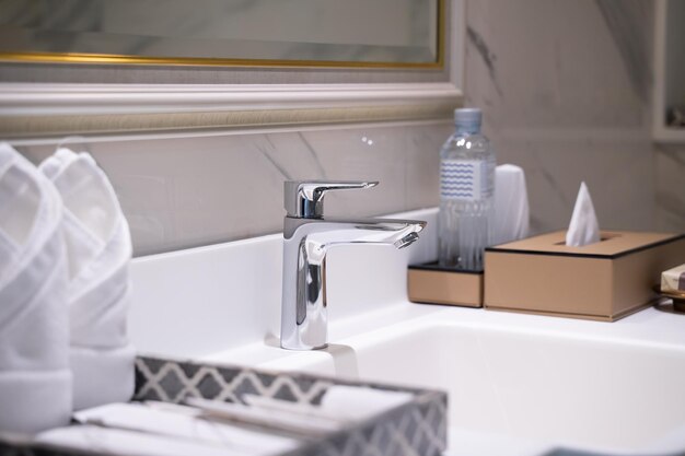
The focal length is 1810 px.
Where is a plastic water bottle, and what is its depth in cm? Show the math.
Location: (465, 193)
Opposite edges: (462, 268), (469, 108)
Apparent span = √((469 − 462)² + (268 − 108)²) = 160 px
Real span ≈ 19.6 cm
Depth = focal length × real span / apparent span = 1810 × 19.6 / 160 = 221.7 cm
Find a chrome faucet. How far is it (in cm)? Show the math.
Location: (313, 255)
Opposite edges: (282, 347), (355, 183)
Apparent span = √((355 − 282)² + (347 − 183)²) = 180 px
Real span ≈ 18.8 cm
Depth = focal length × real span / apparent span = 1810 × 18.8 / 180 = 189.0 cm
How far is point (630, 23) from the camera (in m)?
2.73
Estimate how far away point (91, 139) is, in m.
1.74
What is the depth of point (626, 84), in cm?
274.0
